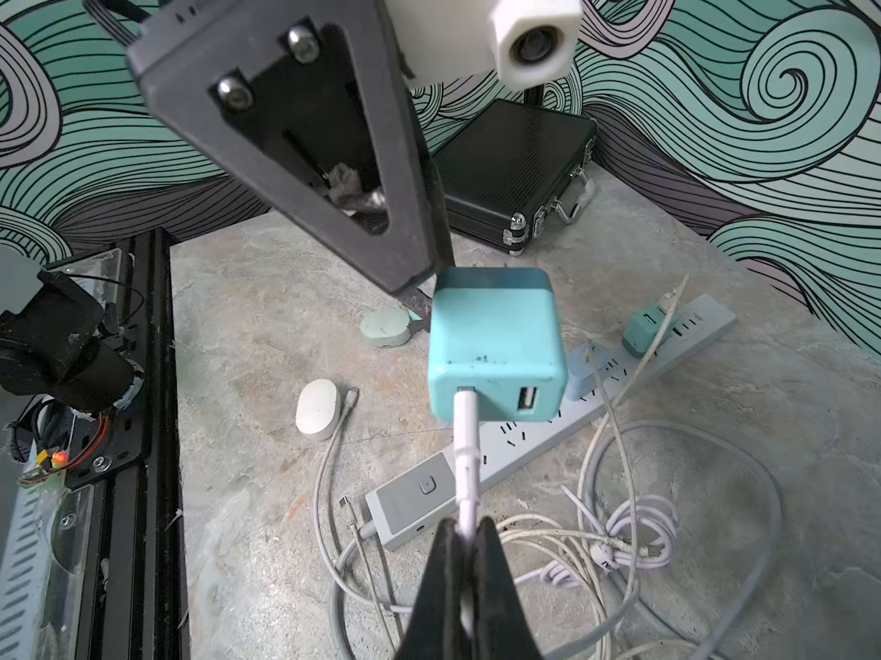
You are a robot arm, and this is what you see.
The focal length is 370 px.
- Were both items moved onto the same ray from the camera without changing their distances, which would be the occluded one, the white power strip or the teal charger?
= the white power strip
- If detections are sorted by top-left-origin y in descending order, which comes first, the white power strip or the teal charger?
= the white power strip
- If both were the same real size, which would look bigger in the photo: the white power strip or the teal charger?
= the teal charger
